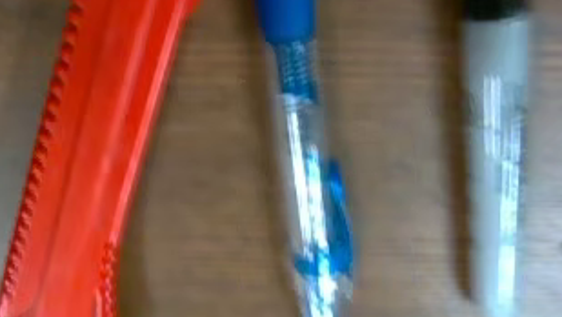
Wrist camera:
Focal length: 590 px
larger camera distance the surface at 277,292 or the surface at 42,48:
The surface at 277,292
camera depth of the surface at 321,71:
14.2 cm
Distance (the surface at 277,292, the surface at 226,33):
7.4 cm
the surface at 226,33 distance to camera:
13.5 cm
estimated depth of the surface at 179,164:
14.7 cm
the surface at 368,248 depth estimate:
16.5 cm
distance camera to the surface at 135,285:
16.0 cm
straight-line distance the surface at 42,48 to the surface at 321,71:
6.5 cm
